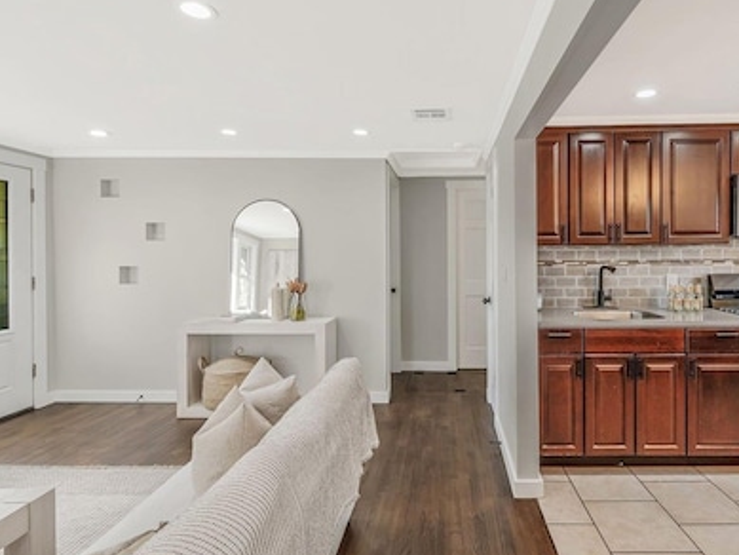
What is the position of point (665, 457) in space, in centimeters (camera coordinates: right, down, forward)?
(185, 111, 283)

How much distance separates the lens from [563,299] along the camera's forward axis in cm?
350

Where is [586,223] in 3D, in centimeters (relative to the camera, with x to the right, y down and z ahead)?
(153, -38, 321)

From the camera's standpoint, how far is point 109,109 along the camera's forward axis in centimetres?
349

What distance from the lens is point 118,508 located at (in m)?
2.93

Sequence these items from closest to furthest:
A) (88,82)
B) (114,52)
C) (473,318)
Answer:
(114,52)
(88,82)
(473,318)

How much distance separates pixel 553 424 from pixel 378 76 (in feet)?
7.53

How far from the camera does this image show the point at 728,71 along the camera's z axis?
2.27 m

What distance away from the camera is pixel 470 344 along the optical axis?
5.56 meters

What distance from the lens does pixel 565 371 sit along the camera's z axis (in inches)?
114

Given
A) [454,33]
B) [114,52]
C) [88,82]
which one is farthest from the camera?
[88,82]

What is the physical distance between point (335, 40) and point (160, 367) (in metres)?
3.66

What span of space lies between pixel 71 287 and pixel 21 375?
813 mm

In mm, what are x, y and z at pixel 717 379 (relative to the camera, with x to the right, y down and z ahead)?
(2136, 623, 2730)

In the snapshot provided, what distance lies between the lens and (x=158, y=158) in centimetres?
477

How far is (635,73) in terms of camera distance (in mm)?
2359

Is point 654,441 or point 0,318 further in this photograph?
point 0,318

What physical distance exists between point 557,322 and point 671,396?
83 centimetres

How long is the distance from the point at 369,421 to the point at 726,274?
2.77 m

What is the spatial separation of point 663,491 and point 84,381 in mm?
4848

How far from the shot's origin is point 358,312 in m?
4.60

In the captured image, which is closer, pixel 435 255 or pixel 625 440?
pixel 625 440

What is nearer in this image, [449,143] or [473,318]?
[449,143]
